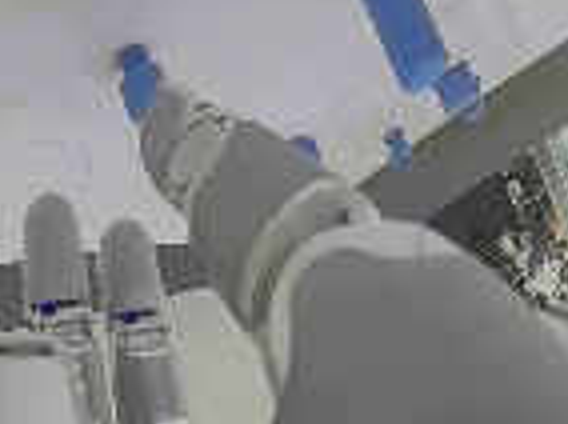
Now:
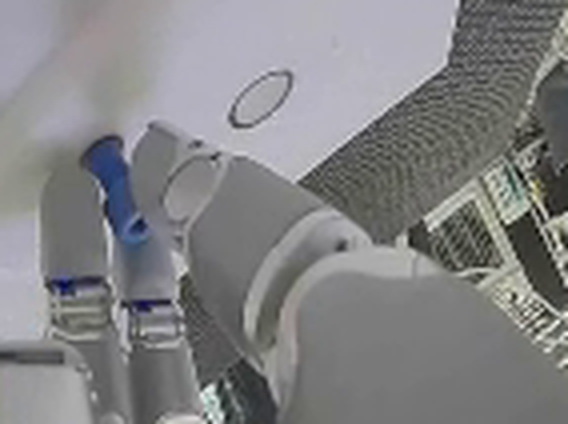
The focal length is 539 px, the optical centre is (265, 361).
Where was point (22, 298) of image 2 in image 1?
[489, 38]
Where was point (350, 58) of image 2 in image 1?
out of view
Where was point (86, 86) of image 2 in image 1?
out of view
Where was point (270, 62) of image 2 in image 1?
out of view
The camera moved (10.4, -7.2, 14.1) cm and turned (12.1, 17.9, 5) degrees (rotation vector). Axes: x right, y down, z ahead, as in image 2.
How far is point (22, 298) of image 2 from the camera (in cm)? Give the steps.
Same point in image 1: (489, 38)
Lens distortion: too large to triangulate
Depth by eye ≈ 16.9 cm
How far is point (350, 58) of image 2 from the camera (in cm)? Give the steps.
Same point in image 1: out of view, so can't triangulate
Depth by eye ≈ 17.4 cm
